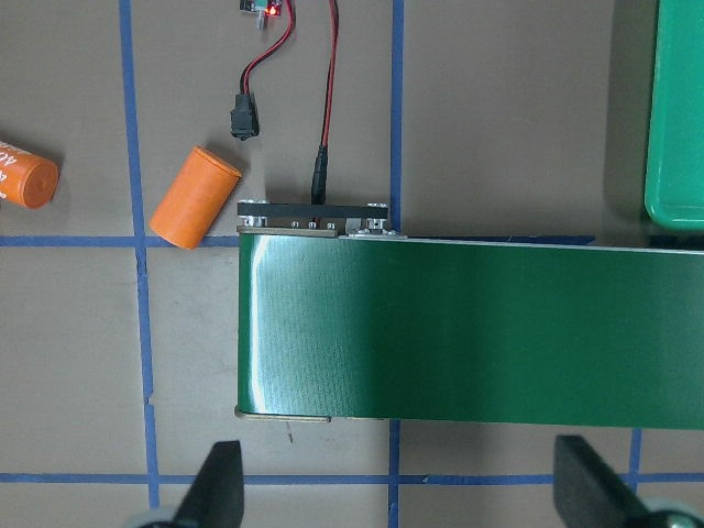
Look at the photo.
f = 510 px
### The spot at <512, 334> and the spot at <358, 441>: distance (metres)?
Somewhere around 0.205m.

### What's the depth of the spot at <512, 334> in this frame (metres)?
Maybe 0.423m.

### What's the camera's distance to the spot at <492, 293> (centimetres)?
Roughly 41.9cm from the viewpoint.

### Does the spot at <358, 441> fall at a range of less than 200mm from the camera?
Nope

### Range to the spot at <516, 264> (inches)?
I'd estimate 16.4in.

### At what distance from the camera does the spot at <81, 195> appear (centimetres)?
Estimated at 49.3cm.

